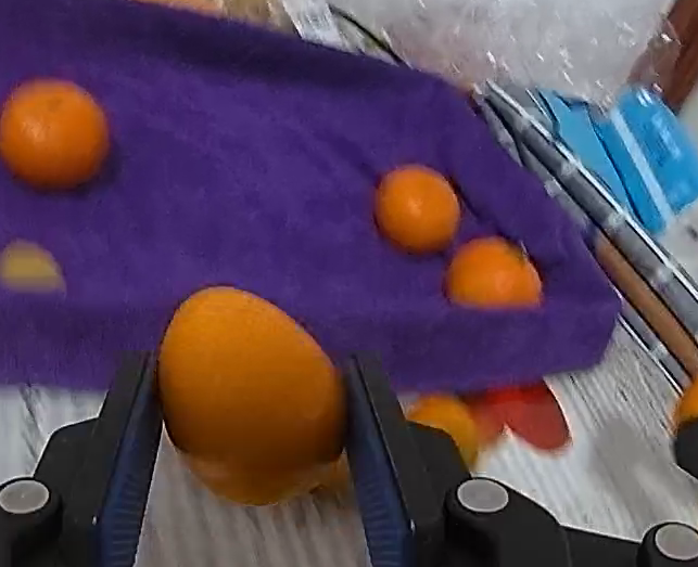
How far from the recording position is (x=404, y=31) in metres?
0.452

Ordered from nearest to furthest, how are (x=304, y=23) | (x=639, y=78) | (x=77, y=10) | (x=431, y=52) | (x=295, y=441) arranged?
(x=295, y=441) → (x=77, y=10) → (x=304, y=23) → (x=431, y=52) → (x=639, y=78)

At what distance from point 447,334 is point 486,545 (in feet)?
0.555

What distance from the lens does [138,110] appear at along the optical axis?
295 mm

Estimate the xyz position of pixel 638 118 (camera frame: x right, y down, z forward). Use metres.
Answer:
(0.236, -0.124, 0.489)

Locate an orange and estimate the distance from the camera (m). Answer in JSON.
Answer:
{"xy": [252, 388], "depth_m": 0.103}

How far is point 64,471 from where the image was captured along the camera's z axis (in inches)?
3.27

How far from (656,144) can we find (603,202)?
12.9 centimetres

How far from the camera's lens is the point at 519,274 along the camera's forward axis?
284 mm

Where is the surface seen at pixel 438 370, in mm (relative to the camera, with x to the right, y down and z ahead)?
(34, 33, 252)

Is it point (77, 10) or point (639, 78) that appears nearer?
point (77, 10)

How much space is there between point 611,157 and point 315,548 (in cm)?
42.1

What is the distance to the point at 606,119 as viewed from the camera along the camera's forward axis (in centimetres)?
52.8

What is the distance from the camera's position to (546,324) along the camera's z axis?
27.7 cm

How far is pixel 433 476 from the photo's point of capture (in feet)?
0.300

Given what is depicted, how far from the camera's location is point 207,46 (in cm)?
33.9

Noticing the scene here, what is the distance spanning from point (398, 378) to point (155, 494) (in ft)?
0.328

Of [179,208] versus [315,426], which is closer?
[315,426]
